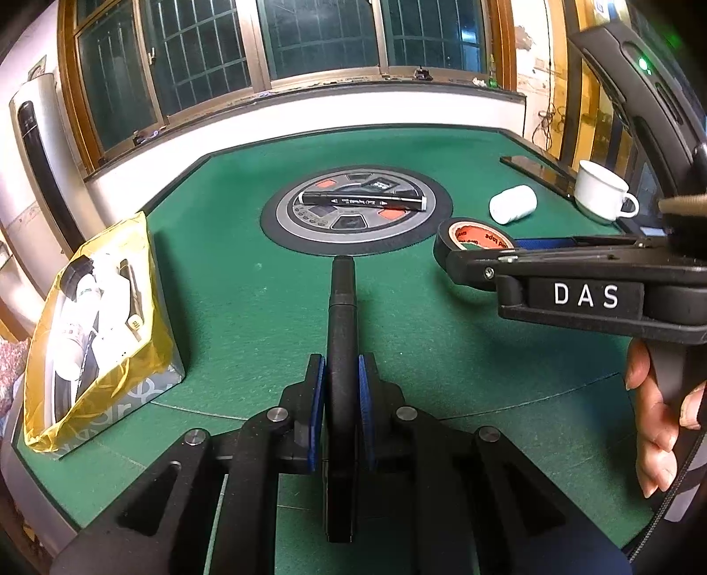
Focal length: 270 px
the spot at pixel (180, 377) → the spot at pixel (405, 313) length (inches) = 6.4
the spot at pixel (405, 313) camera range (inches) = 7.1
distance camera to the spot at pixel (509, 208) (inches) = 9.0
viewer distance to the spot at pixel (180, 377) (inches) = 6.1
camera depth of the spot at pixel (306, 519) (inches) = 3.8
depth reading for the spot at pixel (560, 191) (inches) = 11.1
